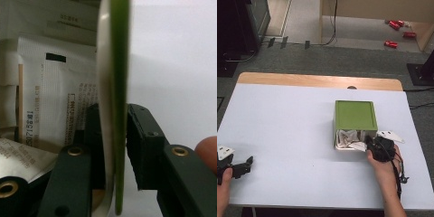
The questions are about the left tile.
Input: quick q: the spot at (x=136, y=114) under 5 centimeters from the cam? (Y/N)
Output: N.
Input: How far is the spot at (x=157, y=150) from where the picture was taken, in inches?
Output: Around 3.0 inches.
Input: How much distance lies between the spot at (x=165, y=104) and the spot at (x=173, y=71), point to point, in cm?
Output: Estimated: 3.7 centimeters.
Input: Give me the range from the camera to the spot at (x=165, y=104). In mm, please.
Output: Around 160 millimeters.
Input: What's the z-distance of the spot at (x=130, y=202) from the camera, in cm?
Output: That's 12.3 centimeters.
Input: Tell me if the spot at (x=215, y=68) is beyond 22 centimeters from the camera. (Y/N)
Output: N.
